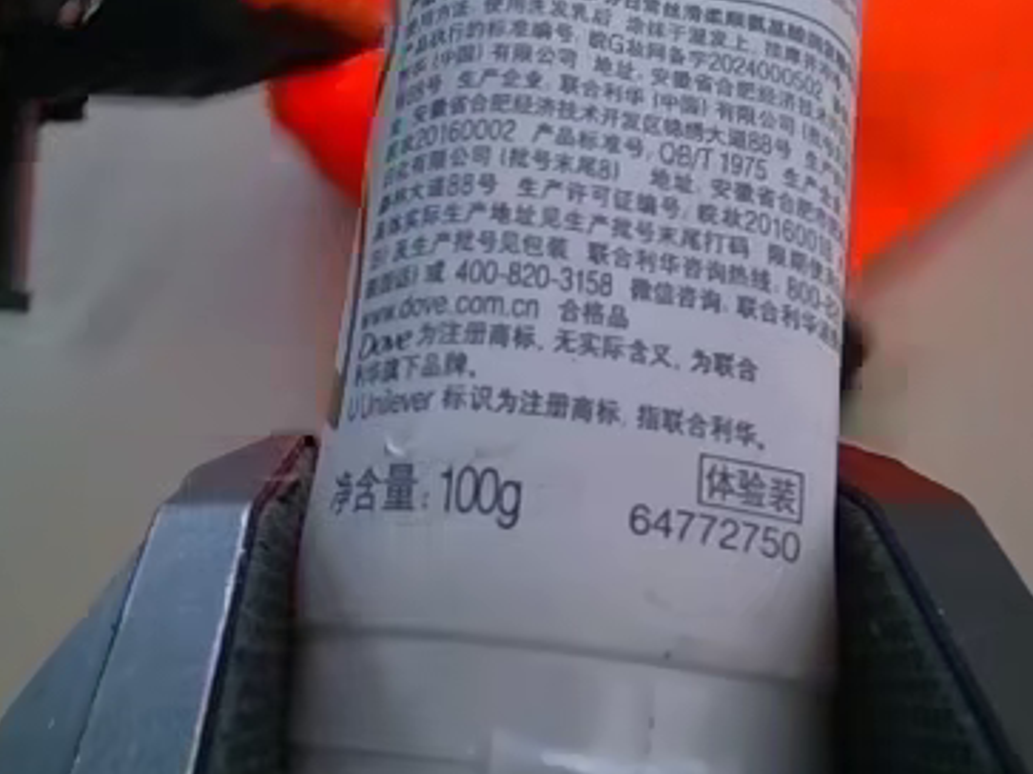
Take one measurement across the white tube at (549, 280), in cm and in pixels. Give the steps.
Physical size ≈ 3.7 cm
Edge pixels: (356, 272), (839, 293)
Size in the image = sqrt((839 - 356)^2 + (293 - 272)^2) = 483 px
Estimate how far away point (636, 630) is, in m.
0.070
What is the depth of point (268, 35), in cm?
20.5
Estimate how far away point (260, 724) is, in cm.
7.0
